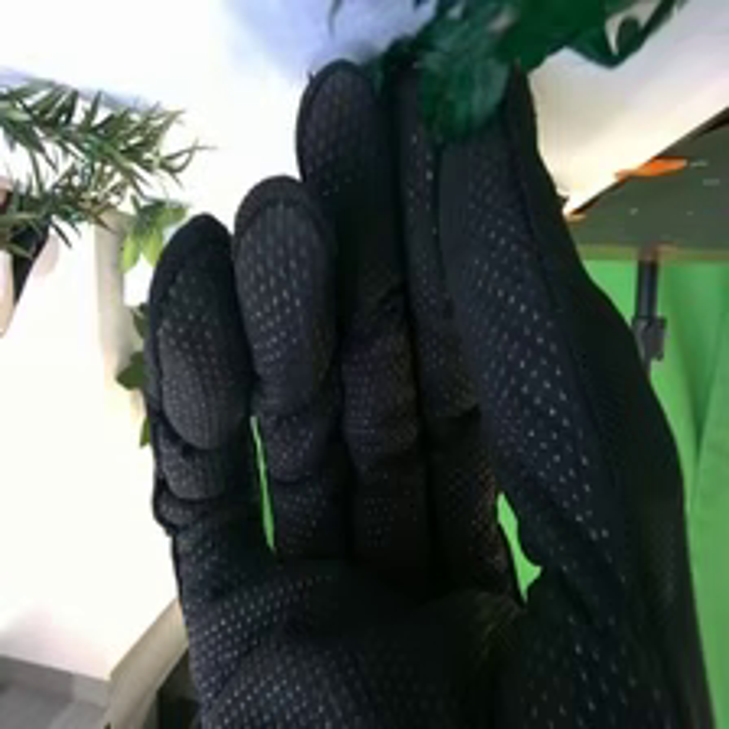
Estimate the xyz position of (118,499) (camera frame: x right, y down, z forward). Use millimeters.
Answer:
(-1925, 597, 2814)

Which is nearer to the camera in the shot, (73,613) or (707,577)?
(707,577)

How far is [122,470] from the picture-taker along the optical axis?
2842 mm

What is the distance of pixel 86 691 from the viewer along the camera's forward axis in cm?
268.6

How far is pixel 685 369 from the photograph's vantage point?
1.190 metres

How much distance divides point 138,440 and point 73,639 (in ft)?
2.947

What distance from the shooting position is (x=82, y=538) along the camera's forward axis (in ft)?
8.771

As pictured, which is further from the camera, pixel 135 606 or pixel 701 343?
pixel 135 606

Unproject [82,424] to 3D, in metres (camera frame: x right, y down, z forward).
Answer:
(-2.074, 0.257, 2.650)

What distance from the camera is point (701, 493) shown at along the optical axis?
47.62 inches

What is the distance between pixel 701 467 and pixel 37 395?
379.2 centimetres

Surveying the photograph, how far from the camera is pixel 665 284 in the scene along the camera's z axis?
1.168 m

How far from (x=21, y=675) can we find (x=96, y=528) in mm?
820

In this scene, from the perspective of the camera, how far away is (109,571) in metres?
2.701

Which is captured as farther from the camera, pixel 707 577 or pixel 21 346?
pixel 21 346

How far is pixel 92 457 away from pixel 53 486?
0.319 m

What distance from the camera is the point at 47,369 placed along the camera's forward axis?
8.661 ft
